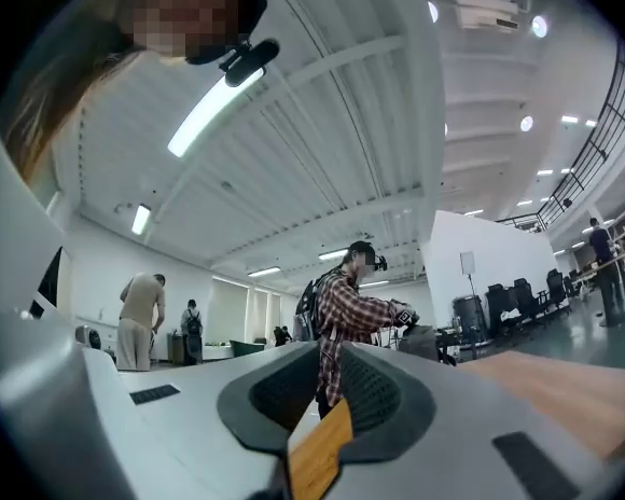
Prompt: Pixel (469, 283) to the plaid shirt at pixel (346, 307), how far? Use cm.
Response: 334.0

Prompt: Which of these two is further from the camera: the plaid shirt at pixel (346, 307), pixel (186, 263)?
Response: pixel (186, 263)

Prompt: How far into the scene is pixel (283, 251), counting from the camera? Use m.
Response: 3.919

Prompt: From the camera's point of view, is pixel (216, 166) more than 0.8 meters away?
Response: yes

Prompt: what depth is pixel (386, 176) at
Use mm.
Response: 2060

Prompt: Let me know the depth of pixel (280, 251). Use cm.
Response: 391.6

